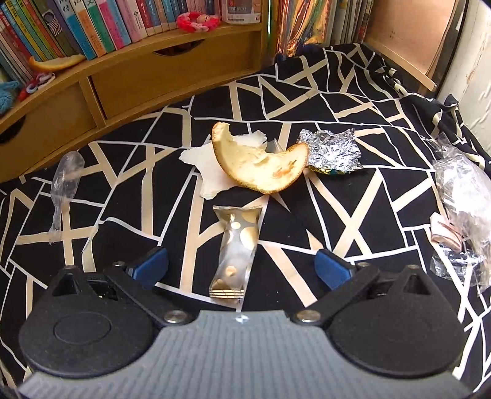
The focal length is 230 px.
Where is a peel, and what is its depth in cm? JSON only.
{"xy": [256, 169], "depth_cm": 18.7}
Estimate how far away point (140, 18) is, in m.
0.187
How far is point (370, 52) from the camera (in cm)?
28.9
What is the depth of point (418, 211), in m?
0.168
